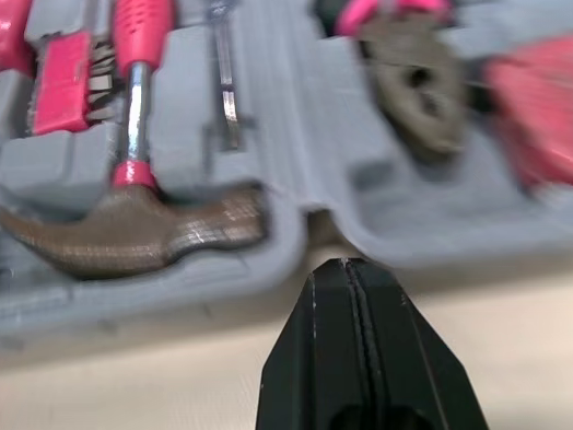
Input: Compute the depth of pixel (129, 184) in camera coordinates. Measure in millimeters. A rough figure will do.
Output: 120 millimetres
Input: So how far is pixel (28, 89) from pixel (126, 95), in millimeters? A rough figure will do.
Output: 39 millimetres
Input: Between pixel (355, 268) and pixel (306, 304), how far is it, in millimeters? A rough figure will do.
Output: 17 millimetres
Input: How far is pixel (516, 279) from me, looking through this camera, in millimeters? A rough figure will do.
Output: 104 millimetres
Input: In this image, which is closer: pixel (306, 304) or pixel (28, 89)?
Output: pixel (306, 304)
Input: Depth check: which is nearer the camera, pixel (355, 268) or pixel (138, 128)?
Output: pixel (355, 268)
